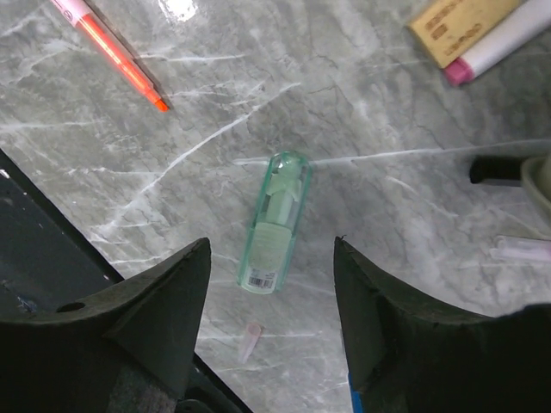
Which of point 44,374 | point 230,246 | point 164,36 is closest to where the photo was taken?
point 44,374

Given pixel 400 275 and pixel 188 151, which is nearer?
pixel 188 151

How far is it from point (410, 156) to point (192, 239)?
0.12 meters

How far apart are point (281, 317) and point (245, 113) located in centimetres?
13.4

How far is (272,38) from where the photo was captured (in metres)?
0.14

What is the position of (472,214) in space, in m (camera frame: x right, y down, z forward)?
(0.101, 0.005, 0.179)

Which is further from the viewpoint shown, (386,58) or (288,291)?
(288,291)

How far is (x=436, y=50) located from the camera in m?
0.13

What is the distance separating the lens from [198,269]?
130 millimetres

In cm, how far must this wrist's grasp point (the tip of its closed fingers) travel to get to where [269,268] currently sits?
3.8

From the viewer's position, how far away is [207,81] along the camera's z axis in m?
0.15

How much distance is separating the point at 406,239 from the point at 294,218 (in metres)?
0.07

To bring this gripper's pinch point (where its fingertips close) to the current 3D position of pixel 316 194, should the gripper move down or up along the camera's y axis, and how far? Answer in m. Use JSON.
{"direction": "up", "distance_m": 0.024}

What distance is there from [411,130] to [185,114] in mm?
106

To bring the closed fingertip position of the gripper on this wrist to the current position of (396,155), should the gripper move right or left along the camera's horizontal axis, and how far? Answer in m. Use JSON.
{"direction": "right", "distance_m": 0.061}

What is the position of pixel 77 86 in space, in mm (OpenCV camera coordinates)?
(-94, -54, 153)

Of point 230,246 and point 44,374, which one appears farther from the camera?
point 230,246

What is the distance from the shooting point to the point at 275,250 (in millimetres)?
175

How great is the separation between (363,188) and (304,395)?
0.608 ft

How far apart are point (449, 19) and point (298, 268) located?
14.2 cm

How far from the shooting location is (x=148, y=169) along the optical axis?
0.17 metres

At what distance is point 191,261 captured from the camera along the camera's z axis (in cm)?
12.0

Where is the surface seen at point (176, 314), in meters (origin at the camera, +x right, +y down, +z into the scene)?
(-0.032, 0.034, 0.103)

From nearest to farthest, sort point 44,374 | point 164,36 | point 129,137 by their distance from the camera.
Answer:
point 44,374 → point 164,36 → point 129,137

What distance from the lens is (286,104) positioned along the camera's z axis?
0.15m

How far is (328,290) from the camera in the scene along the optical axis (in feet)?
0.69

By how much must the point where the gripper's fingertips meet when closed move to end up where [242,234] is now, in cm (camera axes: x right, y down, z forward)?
(-1.7, -0.2, 4.1)
